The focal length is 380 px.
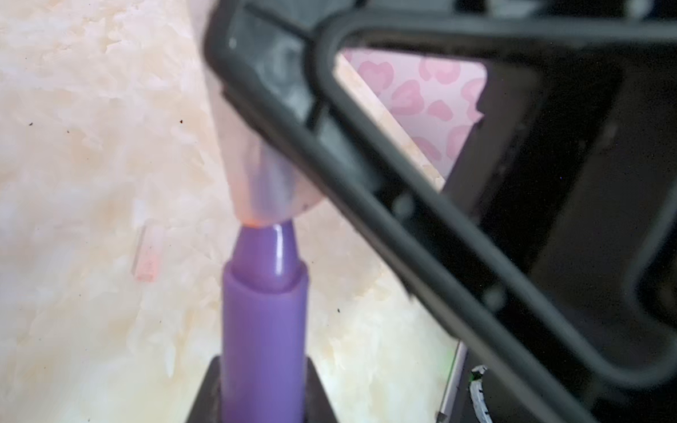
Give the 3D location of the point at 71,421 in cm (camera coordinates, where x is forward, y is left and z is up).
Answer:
(19.3, 14.1, -10.4)

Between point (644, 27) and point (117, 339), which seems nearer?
point (644, 27)

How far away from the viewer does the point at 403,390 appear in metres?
0.375

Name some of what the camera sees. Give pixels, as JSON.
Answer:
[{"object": "clear cap", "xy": [259, 178]}]

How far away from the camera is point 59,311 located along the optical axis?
205mm

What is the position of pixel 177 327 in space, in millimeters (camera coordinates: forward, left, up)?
(252, 109, -73)

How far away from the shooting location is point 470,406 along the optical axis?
0.412 meters

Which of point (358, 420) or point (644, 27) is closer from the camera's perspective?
point (644, 27)

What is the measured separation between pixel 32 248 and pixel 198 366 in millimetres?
125

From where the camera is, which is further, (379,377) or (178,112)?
(379,377)

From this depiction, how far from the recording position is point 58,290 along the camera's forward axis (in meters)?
0.208

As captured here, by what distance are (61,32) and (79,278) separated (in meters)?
0.204

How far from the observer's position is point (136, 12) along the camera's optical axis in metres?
0.344

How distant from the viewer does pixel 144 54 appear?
32.9 centimetres

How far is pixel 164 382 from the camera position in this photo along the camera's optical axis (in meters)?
0.234

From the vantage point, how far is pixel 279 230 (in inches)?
2.45

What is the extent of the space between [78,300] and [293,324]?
0.214 metres

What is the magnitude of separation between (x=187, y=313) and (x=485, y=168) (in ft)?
0.767
